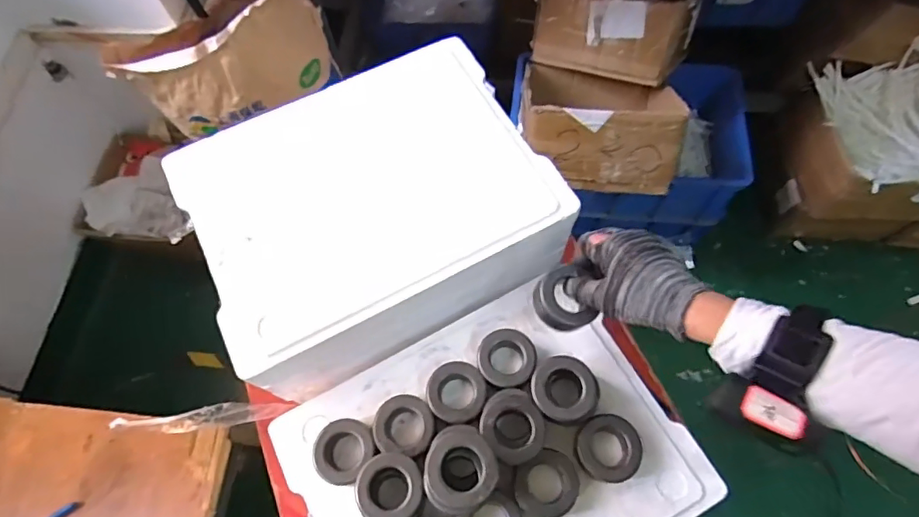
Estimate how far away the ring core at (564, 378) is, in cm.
50.1
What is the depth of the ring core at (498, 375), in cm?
54.4
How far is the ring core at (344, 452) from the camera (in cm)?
51.6
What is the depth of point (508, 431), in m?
0.475
